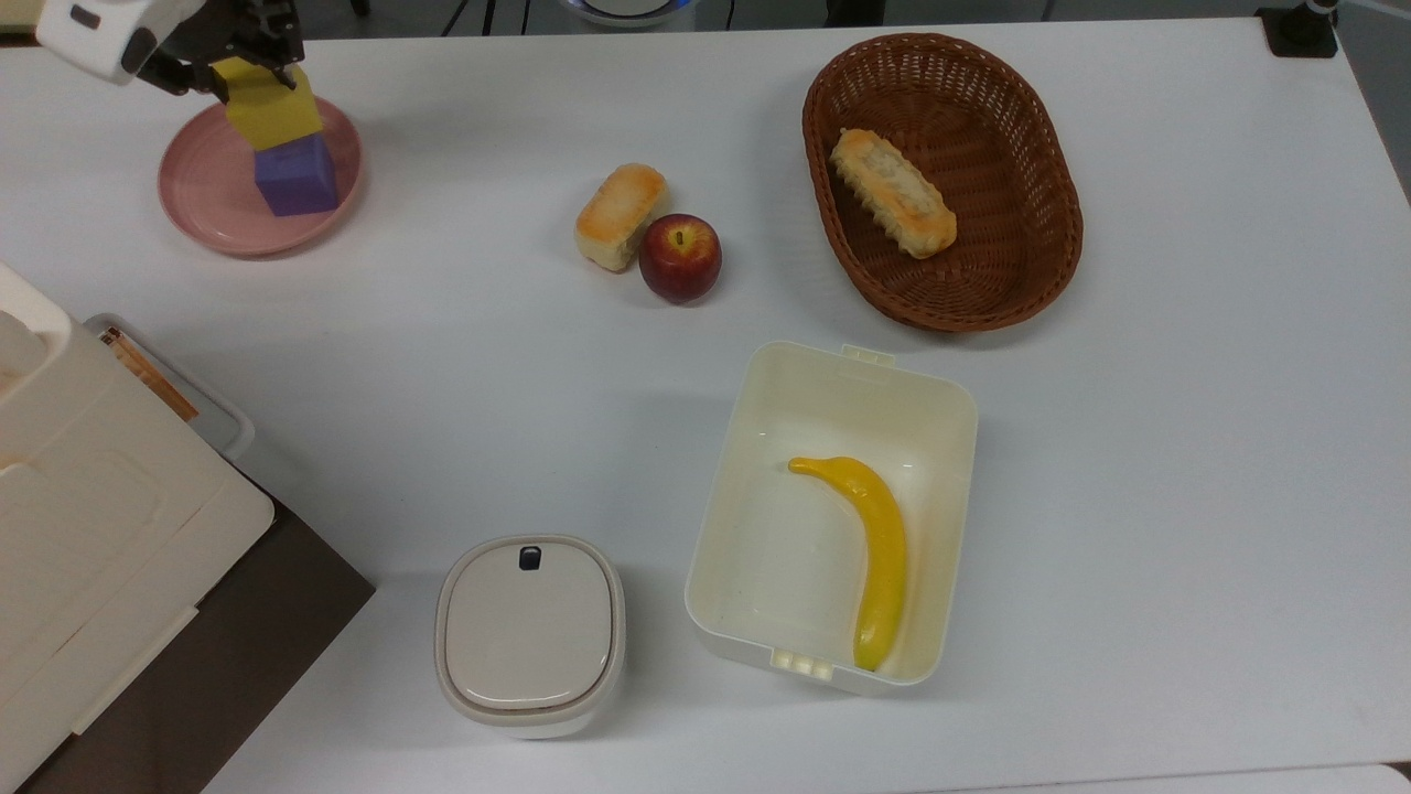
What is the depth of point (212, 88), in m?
0.834
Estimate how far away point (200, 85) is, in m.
0.820
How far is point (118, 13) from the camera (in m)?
0.652
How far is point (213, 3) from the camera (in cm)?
70.8
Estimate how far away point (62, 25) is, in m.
0.656
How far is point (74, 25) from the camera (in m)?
0.656
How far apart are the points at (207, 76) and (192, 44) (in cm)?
8.3
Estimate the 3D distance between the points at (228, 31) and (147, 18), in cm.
8.6
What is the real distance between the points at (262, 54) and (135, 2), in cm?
15.5
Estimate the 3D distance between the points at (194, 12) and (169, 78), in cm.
13.8
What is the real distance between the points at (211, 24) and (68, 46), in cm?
9.6
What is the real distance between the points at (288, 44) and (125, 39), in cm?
16.4
